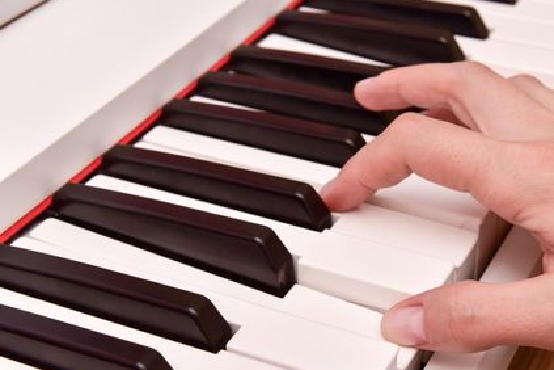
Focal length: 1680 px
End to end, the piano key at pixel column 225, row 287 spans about 13.6 centimeters.
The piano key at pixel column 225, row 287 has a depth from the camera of 55.7 centimeters.
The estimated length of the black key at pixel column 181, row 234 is 8.4 centimeters.
